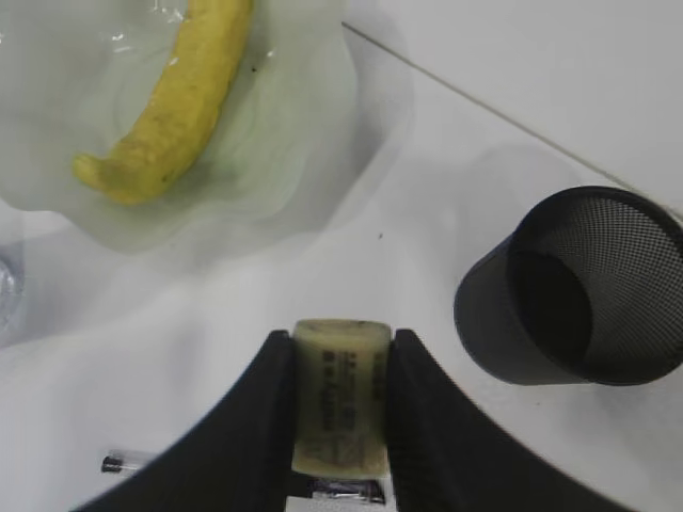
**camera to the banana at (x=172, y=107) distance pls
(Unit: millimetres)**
309

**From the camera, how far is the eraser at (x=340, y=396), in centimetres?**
11

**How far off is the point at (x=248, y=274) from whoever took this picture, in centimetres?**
32

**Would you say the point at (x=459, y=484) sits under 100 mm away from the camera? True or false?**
true

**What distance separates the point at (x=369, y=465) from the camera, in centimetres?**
11

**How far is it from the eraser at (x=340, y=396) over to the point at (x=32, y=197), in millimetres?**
237

